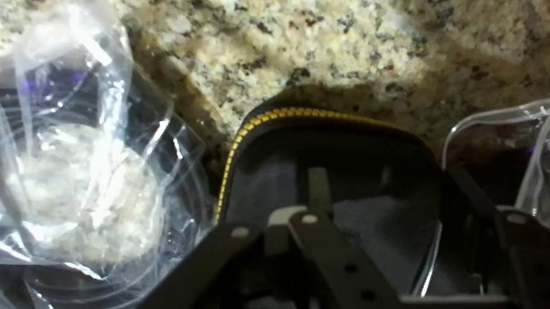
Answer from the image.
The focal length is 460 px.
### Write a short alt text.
A robot gripper hovers over several items on a speckled stone surface.

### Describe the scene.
A dark gripper reaches in from the bottom of the view over a speckled stone surface. Below it is a rounded black case with a yellow zipper, with a coil of black cable in clear plastic on the left. Another clear plastic item is partly visible on the right.

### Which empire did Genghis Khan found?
The Mongol Empire

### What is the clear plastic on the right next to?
The black case

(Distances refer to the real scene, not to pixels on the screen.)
### If I drew a straight line from point column 269, row 21 to point column 98, row 78, how long would it be? A rough figure will do. Reply in plain English.
My estimate is 8 centimeters.

### Checking: how far is the speckled granite tabletop at column 278, row 22 from the rounded black yellow-zippered case at column 369, row 185? A rough figure will do. Reply in plain English.
They're about 9 centimeters apart.

